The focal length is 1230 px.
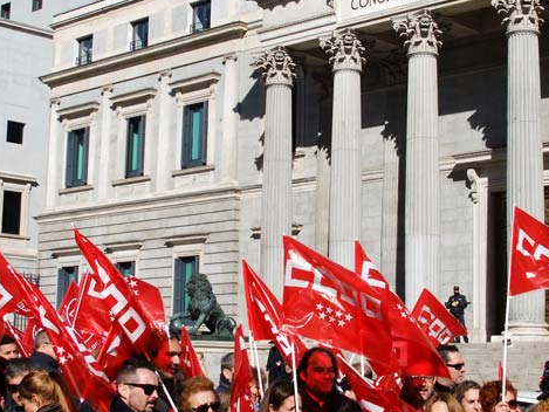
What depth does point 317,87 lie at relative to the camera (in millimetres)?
40100

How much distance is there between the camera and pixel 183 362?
14.5m

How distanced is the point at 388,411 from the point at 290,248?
11.6ft

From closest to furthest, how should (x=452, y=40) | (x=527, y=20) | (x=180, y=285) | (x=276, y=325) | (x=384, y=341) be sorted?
(x=384, y=341), (x=276, y=325), (x=527, y=20), (x=452, y=40), (x=180, y=285)

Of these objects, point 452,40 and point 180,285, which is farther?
point 180,285

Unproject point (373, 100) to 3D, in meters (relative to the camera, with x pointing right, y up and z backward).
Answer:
(3.14, 3.35, -38.82)

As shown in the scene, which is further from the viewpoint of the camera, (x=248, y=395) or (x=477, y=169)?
(x=477, y=169)

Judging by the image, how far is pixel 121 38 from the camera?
48.5 meters

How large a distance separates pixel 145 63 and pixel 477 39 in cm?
1510

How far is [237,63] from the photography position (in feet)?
141

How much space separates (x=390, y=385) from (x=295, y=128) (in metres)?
30.2

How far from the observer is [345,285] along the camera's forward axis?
10.7m

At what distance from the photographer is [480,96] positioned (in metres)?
36.0

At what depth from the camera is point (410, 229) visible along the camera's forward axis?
32.4 m

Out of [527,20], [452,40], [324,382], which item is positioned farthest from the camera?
[452,40]

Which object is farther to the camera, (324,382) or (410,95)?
(410,95)

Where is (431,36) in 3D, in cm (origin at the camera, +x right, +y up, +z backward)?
(423, 457, -3306)

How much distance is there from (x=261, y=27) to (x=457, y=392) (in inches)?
1240

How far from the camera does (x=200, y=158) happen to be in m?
43.5

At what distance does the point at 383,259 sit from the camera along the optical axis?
36872mm

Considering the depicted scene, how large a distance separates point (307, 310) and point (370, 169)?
27268 mm

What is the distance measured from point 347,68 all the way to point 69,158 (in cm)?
1808

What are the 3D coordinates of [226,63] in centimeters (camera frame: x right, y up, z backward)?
(-168, 499, -4320)
